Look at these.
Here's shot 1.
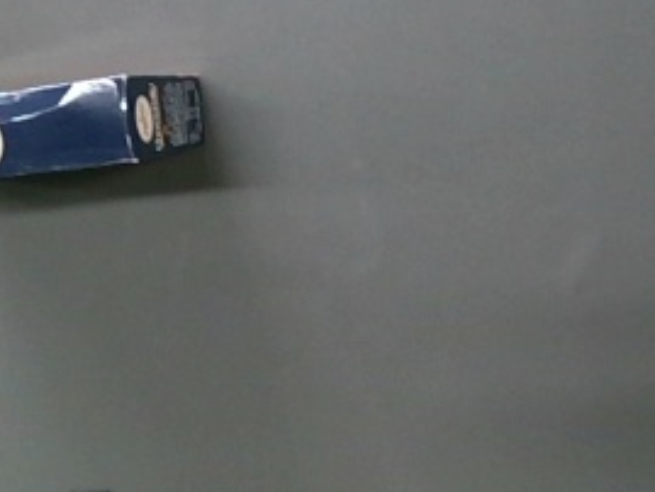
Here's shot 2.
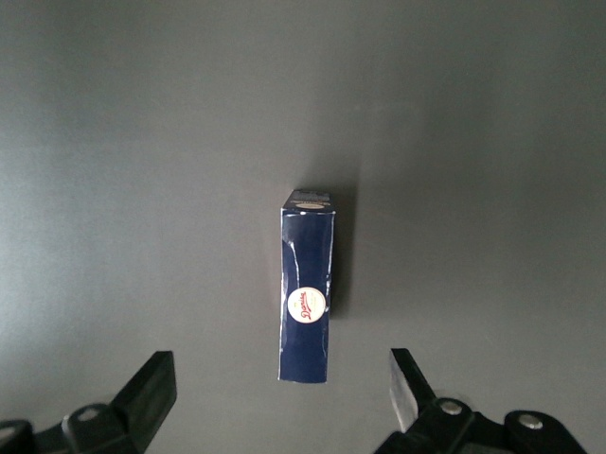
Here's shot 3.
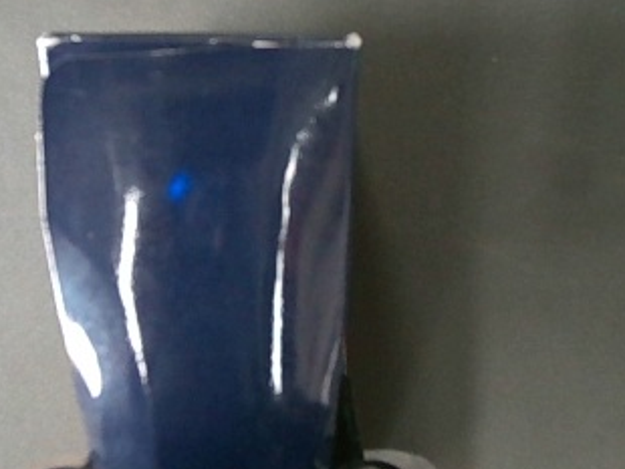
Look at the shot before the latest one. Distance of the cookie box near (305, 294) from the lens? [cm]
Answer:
28.4 cm
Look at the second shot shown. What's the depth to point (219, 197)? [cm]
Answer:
40.6 cm
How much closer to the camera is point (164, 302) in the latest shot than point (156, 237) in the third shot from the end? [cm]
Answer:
48.9 cm
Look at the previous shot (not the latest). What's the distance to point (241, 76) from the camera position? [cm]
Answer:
37.5 cm
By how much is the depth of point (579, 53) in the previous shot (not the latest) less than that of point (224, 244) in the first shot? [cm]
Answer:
22.5 cm
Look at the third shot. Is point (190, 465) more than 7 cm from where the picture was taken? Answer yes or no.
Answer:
yes
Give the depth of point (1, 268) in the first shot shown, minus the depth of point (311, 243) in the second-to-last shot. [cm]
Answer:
33.7 cm
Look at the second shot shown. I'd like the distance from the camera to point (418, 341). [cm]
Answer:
44.3 cm
